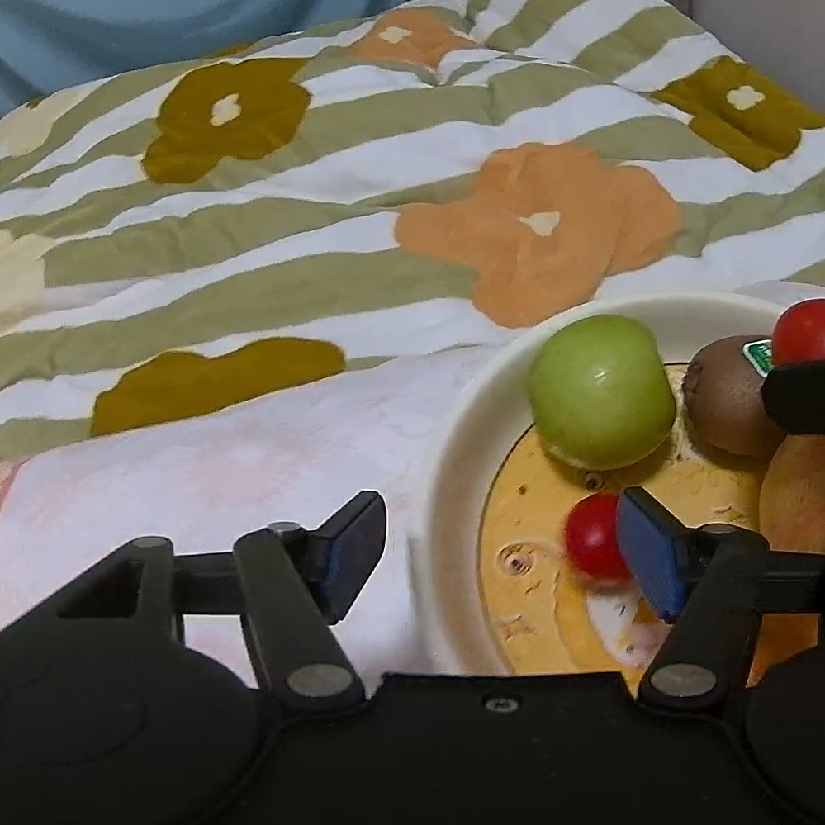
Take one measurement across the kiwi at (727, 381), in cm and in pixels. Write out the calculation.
Actual span ≈ 4.3 cm
Edges: (721, 339), (738, 457)
Span in the image = √((738 - 721)² + (457 - 339)²) = 119 px
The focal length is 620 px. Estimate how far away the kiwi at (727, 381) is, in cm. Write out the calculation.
Depth = focal length · actual span / span in the image = 620 · 4.3 / 119 = 22.4 cm
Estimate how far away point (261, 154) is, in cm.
66.9
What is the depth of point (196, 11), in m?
1.034
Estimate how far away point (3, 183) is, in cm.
73.6
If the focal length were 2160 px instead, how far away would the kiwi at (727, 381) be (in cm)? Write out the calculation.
Depth = focal length · actual span / span in the image = 2160 · 4.3 / 119 = 78.1 cm
